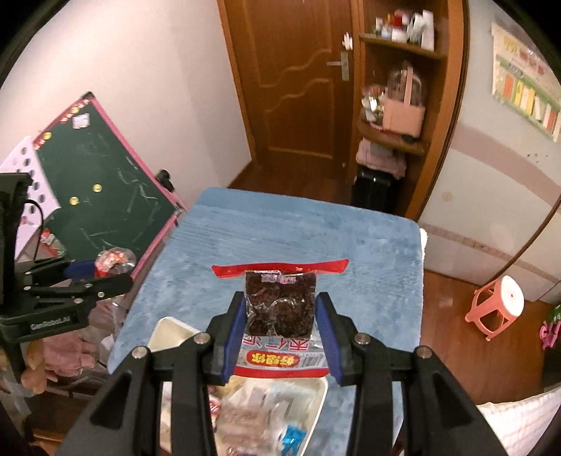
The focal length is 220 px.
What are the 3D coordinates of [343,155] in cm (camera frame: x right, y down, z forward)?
(45.7, -63.4, 144.9)

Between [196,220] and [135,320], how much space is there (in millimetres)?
329

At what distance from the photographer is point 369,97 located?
2.927 feet

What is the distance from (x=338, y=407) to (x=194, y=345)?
0.358 meters

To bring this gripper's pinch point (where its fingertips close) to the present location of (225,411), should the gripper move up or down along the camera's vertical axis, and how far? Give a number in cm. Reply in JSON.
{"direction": "down", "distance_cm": 23.9}

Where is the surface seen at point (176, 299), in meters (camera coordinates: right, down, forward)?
(-0.245, 0.135, 0.449)

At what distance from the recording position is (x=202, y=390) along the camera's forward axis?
2.00 inches

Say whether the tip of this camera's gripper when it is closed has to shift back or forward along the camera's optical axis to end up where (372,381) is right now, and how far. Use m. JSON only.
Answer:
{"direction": "back", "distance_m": 0.076}

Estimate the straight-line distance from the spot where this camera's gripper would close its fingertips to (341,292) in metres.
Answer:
0.322

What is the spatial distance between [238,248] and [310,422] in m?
0.407

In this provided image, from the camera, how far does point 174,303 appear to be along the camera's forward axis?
0.442 m

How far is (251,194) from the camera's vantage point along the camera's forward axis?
0.624m

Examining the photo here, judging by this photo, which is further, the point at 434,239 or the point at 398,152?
the point at 398,152

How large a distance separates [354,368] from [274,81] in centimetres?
156.7

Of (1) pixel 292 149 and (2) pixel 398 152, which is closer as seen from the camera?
(2) pixel 398 152

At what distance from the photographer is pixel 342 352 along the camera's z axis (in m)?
0.069

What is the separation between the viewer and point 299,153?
1.576 meters

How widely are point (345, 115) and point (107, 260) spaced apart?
145.6 centimetres

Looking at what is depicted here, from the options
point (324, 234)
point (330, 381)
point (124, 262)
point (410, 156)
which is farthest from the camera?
point (410, 156)

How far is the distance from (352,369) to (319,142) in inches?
62.97

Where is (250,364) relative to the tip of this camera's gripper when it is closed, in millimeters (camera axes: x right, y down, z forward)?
(-22, 47, -2)

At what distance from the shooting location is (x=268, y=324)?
0.391ft

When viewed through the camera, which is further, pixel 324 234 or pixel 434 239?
pixel 434 239

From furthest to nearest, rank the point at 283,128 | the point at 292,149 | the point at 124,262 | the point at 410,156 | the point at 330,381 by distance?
the point at 292,149 > the point at 283,128 > the point at 410,156 > the point at 330,381 > the point at 124,262

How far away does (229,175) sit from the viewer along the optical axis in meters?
1.579

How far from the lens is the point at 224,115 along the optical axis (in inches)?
50.73

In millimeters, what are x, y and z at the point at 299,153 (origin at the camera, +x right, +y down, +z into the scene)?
(144, -690, 1573)
